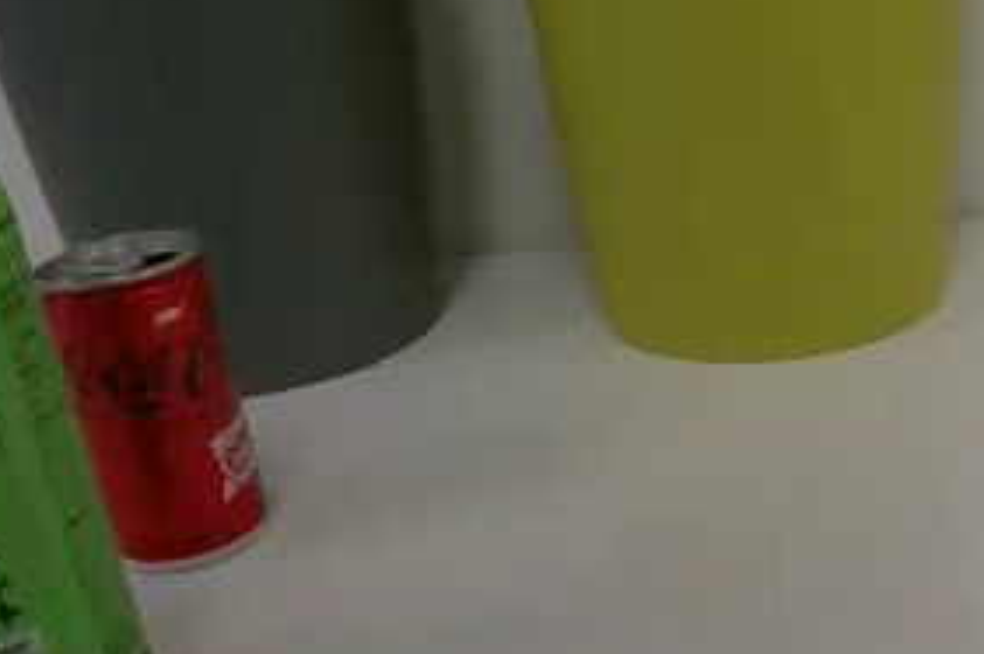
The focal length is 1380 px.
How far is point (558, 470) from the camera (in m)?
0.50
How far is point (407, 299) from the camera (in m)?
0.64
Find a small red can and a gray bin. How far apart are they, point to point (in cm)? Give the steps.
Small red can: at (145, 358), depth ≈ 43.1 cm
Gray bin: at (257, 50), depth ≈ 54.0 cm
Difference across the image ≈ 12.2 cm
Depth difference = 54.0 - 43.1 = 10.9 cm
Total distance = √(difference across the image² + depth difference²) = √(12.2² + 10.9²) = 16.4 cm
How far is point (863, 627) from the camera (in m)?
0.39
